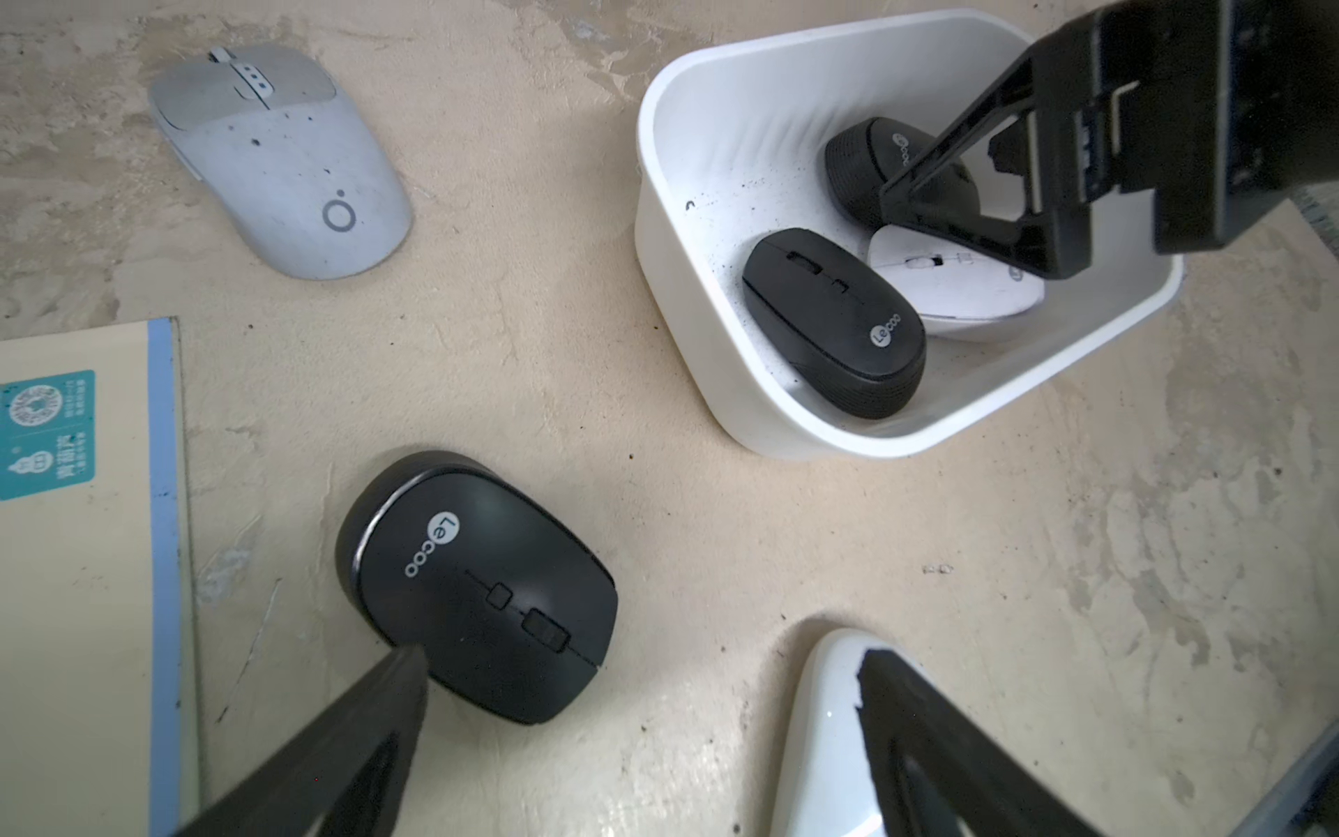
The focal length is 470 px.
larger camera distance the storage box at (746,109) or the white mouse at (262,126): the storage box
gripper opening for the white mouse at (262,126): 59 mm
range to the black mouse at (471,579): 142 mm
